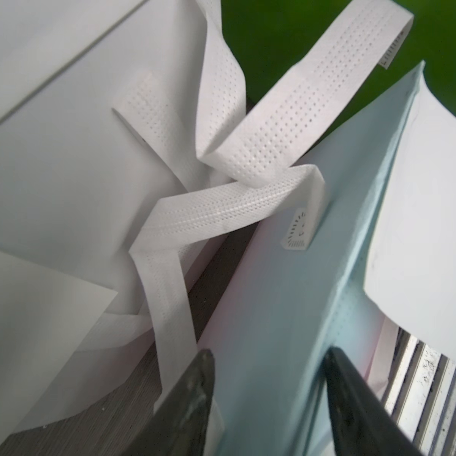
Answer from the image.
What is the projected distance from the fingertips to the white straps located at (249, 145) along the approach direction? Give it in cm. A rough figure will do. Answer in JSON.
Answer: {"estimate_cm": 4}
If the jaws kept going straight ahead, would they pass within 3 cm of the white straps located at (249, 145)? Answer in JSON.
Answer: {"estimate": false}
